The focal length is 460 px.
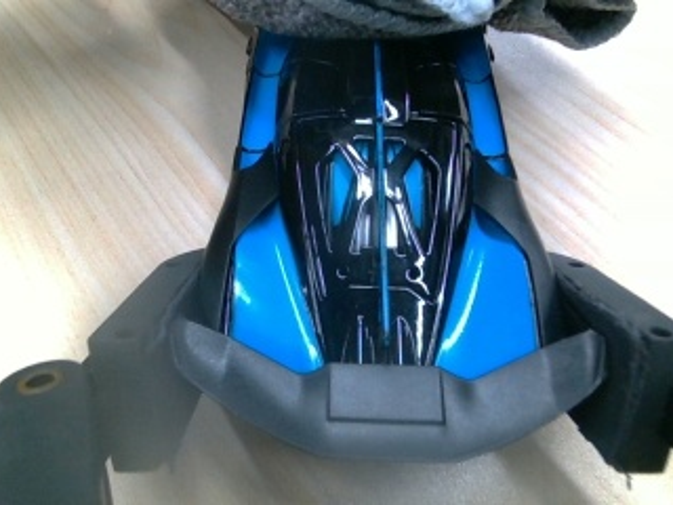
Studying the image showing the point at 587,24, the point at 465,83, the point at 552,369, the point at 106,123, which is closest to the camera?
the point at 552,369

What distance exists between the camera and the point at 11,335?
105 mm

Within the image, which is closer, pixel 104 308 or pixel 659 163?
pixel 104 308

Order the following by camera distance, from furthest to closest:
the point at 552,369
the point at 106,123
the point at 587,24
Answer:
the point at 106,123
the point at 587,24
the point at 552,369

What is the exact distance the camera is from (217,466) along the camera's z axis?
0.092 meters

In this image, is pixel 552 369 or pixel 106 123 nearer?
pixel 552 369

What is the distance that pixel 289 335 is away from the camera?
68 millimetres

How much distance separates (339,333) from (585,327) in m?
0.039

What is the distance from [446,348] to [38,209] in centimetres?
11.5

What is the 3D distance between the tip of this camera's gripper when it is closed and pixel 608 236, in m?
0.066

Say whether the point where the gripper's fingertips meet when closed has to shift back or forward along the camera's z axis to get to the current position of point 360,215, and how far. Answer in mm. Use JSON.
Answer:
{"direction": "back", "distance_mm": 37}

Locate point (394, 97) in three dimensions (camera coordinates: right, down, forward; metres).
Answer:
(0.010, -0.028, 0.083)

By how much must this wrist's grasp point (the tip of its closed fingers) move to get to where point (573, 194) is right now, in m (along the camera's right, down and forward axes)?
(0.059, -0.022, 0.015)

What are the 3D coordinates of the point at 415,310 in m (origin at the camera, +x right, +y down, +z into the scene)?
(0.012, 0.009, 0.070)

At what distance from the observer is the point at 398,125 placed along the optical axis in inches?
3.20

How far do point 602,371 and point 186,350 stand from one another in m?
0.060

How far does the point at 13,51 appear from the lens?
0.157 metres

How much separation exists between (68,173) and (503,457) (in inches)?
5.26

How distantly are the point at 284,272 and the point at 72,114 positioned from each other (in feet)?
0.367

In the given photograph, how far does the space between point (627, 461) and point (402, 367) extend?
1.47 inches

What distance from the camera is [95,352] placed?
0.204 ft

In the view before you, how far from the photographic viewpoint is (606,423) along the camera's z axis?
6.9cm

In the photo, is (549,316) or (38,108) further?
(38,108)

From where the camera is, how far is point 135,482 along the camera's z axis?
0.085 meters

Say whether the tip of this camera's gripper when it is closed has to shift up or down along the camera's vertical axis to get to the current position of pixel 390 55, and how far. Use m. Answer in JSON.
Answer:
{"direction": "up", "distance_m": 0.044}

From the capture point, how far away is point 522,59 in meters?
0.156

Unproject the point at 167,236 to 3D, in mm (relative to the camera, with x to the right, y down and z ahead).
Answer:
(-44, -4, 119)
